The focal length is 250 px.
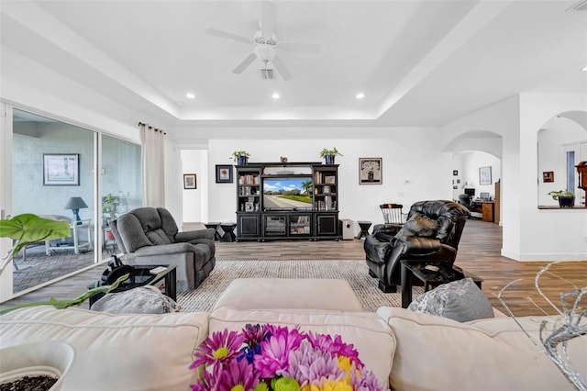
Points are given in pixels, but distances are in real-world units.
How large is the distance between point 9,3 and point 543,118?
6.93 metres

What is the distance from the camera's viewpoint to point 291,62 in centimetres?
357

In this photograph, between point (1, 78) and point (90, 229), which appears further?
point (90, 229)

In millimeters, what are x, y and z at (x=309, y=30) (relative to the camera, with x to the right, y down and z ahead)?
(185, -1897, 2855)

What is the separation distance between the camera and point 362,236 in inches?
235

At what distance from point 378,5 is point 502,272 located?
12.7ft

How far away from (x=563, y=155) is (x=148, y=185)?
991cm

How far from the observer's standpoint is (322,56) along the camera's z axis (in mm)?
3410

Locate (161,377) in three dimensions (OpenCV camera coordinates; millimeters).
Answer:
(-345, 477, 649)

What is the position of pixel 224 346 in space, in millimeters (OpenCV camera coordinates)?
(-131, 285, 468)

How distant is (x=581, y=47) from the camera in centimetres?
275

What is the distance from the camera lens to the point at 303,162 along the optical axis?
5980 mm

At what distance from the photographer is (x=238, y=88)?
14.7ft

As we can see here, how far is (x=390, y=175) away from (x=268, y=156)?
314 centimetres

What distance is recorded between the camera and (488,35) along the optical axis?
2484 mm

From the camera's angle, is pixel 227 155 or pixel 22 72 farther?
pixel 227 155

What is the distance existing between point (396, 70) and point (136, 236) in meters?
4.32

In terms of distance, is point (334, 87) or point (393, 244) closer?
point (393, 244)

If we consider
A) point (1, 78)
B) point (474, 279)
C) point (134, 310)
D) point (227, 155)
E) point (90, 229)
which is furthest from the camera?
point (227, 155)

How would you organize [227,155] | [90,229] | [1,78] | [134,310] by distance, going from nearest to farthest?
[134,310], [1,78], [90,229], [227,155]

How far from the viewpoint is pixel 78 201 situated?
3.72 metres

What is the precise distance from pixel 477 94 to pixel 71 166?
642 cm

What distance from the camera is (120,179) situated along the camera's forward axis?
15.2 ft
